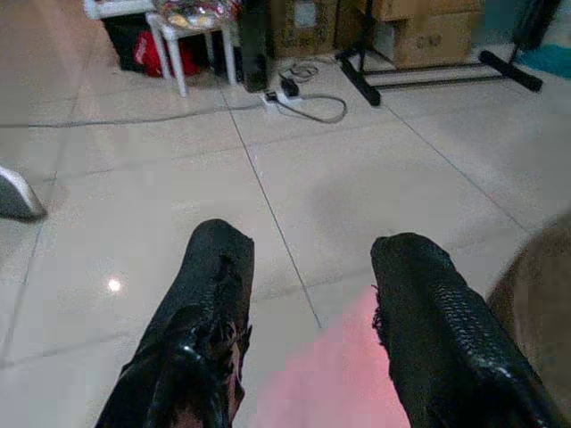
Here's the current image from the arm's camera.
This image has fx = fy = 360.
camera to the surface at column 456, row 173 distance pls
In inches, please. 39.4 in.
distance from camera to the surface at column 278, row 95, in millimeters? 1254 mm.
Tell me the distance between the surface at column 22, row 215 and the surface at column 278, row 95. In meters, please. 0.831 m.
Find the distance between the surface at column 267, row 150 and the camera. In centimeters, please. 109.4 cm.
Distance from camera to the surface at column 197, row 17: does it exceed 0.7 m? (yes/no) Yes.
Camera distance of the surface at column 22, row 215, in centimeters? 91.1 cm.
